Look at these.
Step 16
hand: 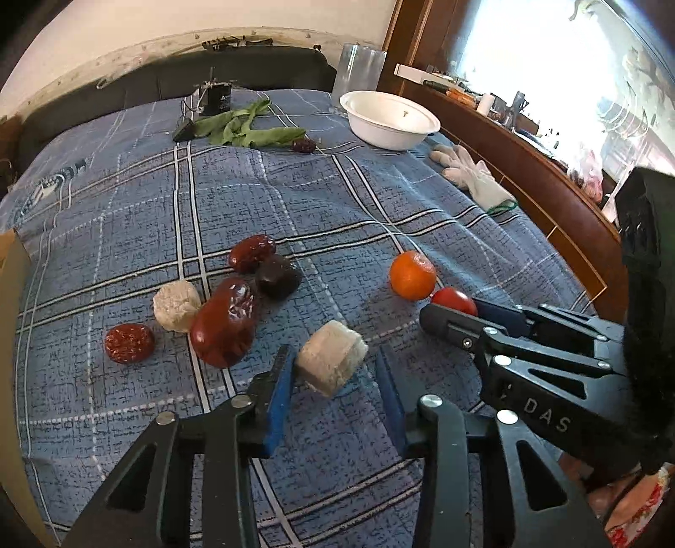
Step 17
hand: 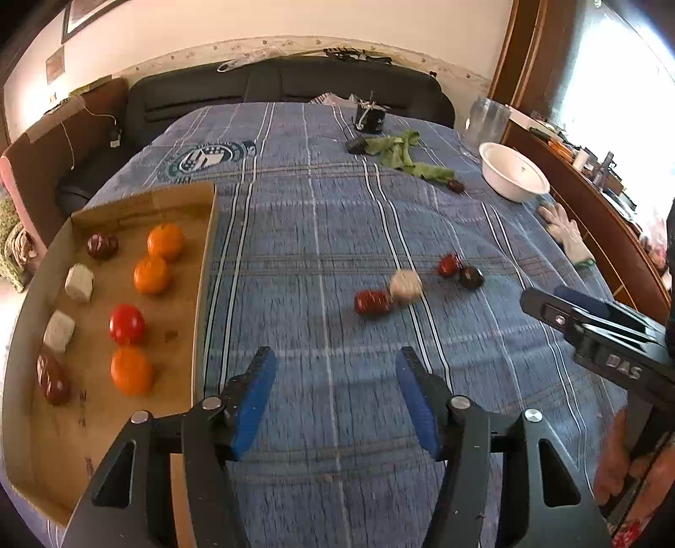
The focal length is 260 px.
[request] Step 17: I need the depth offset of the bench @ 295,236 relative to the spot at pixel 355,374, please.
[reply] 0.073m.
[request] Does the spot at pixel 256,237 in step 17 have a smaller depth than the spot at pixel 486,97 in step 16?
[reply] Yes.
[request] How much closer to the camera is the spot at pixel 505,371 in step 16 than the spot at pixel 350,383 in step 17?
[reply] 0.087m.
